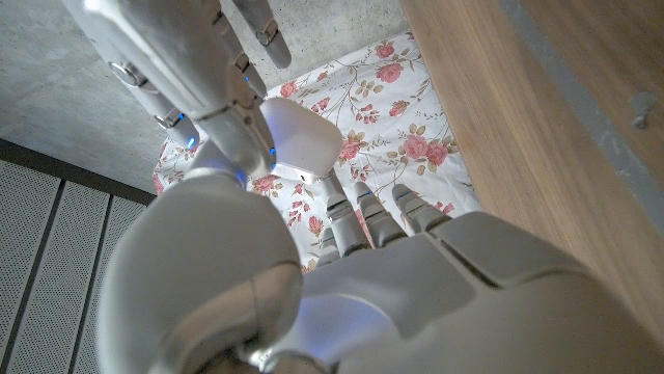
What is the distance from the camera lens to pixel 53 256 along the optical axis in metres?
0.964

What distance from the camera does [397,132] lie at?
0.560 meters

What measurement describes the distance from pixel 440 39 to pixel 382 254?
488mm

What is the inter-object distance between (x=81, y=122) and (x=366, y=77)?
1106 mm

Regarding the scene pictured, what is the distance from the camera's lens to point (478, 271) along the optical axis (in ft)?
0.191

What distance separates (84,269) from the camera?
1.049m

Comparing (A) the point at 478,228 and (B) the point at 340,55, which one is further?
(B) the point at 340,55

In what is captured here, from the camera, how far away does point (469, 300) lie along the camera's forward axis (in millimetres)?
52

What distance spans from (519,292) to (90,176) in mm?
1664

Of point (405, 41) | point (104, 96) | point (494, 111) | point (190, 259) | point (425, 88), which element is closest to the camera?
point (190, 259)

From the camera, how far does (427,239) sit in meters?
0.078

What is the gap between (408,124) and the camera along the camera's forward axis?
0.553 meters

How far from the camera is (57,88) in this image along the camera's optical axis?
765 millimetres

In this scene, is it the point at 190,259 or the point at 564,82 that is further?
the point at 564,82

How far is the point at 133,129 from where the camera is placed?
967mm

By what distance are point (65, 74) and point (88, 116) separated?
0.193 m

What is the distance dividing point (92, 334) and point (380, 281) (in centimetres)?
151.8

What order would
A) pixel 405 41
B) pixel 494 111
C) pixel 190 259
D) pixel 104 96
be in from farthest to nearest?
pixel 104 96, pixel 405 41, pixel 494 111, pixel 190 259

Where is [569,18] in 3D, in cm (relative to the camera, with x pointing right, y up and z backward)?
(19.2, 12.7, -18.2)

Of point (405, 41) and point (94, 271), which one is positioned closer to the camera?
point (405, 41)

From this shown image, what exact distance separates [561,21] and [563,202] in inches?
5.90

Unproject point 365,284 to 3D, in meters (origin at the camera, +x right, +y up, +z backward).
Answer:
(0.011, -0.025, -0.068)

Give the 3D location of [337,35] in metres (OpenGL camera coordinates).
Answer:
(0.036, 0.472, -0.755)
